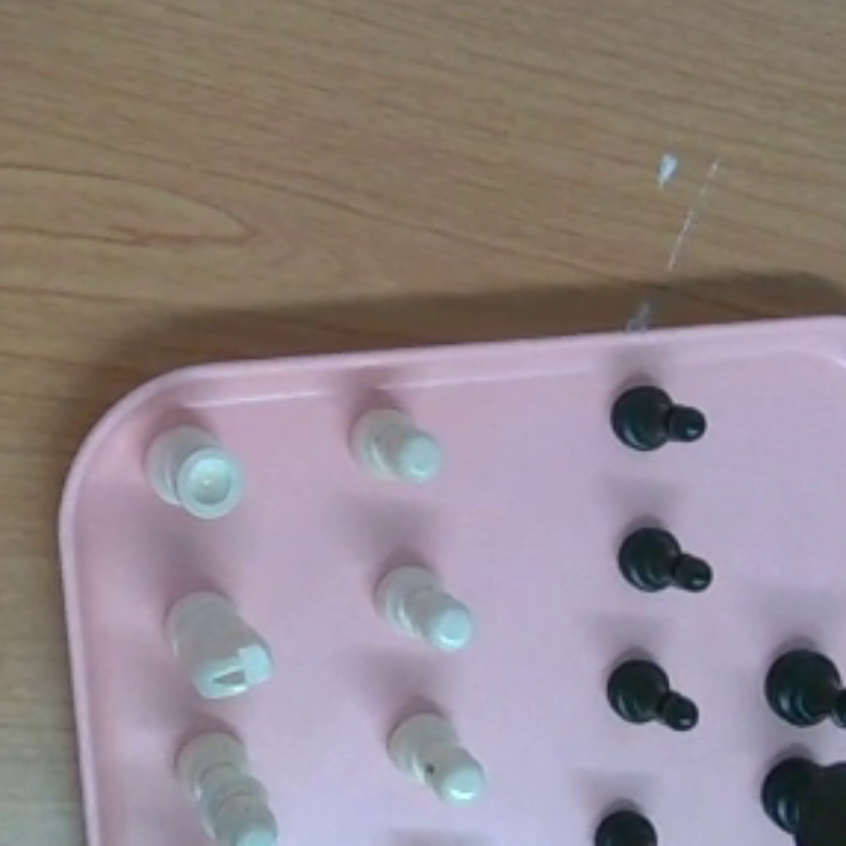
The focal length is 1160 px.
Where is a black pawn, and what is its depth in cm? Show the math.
Position in the image: (644, 694)
Edges: (617, 667), (680, 730)
Size in pixels = √((680 − 617)² + (730 − 667)²) = 89 px
Real size ≈ 2.0 cm
Depth = focal length × real size / size in pixels = 1160 × 2.0 / 89 = 26.1 cm
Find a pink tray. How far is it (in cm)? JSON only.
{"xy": [809, 484], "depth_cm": 29.3}
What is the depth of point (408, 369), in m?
0.26
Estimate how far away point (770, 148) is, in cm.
28.5
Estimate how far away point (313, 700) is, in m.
0.27
